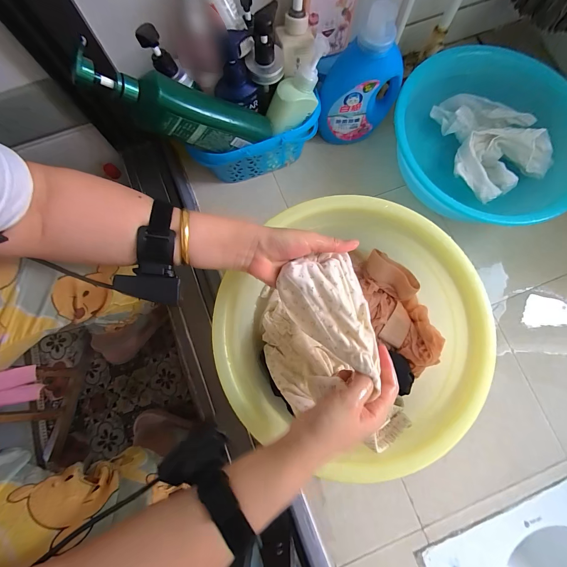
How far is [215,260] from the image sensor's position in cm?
32.2

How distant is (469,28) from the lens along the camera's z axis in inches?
25.91

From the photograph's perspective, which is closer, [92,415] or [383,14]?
[383,14]

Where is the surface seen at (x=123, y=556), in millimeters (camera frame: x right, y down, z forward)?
(-123, 209, 217)

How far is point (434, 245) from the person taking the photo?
41.9cm

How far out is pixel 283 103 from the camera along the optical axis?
46.6 cm

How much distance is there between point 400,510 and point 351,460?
23.2 centimetres

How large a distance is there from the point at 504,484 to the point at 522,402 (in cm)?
14.8

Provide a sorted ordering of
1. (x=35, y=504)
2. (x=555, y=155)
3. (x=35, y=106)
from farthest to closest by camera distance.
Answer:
(x=555, y=155) → (x=35, y=106) → (x=35, y=504)

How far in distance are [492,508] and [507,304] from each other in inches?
14.72

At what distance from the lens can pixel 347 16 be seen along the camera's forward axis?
1.576 ft

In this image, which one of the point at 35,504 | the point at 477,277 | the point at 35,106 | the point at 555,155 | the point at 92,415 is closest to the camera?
the point at 35,504

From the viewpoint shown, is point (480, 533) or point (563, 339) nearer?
point (480, 533)

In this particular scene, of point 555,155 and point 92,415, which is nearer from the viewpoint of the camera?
point 555,155

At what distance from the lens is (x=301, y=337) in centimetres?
46.1

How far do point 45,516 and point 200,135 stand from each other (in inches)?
19.44

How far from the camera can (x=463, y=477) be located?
19.97 inches

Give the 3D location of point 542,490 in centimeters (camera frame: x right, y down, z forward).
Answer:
(46.5, 37.1, 50.8)

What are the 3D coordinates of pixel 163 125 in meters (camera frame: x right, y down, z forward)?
(-0.170, -0.223, 0.400)

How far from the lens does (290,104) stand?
1.530ft

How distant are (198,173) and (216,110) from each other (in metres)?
0.213

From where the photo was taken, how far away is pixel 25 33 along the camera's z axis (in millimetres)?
375

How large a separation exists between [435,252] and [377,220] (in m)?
0.097
